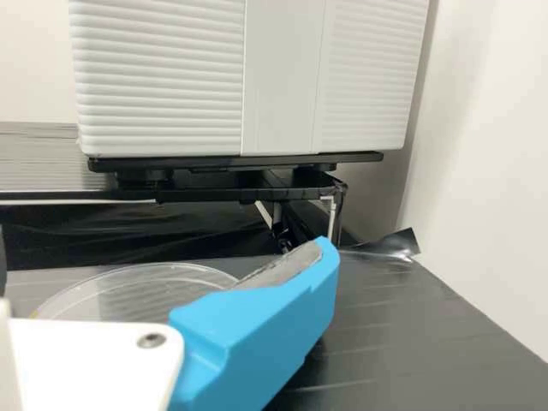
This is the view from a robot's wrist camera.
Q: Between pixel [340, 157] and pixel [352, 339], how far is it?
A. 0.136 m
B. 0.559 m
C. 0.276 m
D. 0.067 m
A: C.
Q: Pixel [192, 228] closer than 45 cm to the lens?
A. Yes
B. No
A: B.
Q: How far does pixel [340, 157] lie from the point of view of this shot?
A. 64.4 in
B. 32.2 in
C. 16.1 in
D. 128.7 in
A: C.
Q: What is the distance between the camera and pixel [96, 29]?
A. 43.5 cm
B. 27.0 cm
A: B.
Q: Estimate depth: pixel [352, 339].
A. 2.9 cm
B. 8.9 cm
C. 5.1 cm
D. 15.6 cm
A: D.
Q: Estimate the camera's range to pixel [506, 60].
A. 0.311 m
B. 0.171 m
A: A.
